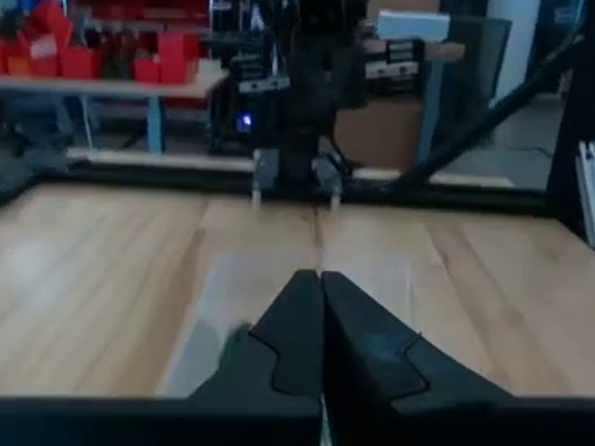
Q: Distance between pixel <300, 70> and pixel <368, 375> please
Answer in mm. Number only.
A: 462
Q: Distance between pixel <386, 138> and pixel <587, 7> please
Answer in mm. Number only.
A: 1970
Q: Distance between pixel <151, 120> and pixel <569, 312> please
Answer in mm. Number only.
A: 2246
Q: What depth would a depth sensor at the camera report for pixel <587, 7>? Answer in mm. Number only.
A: 654
